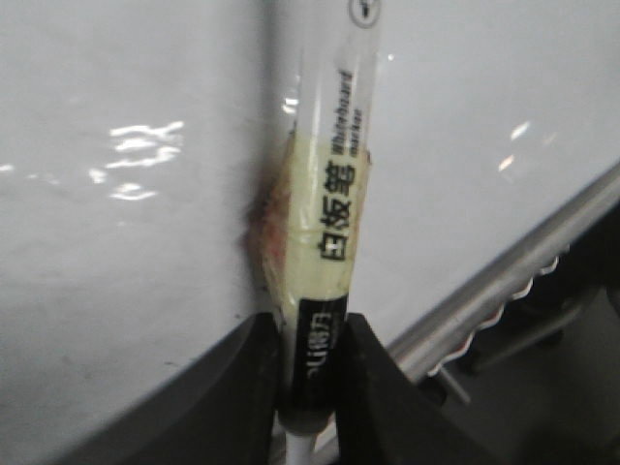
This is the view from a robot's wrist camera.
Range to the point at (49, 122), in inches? 3.6
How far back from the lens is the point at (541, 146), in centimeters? 19.8
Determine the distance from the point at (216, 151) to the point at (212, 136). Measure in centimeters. 0.4
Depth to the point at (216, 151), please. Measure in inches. 4.5
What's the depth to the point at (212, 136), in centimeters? 11.2
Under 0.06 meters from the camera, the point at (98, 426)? No.
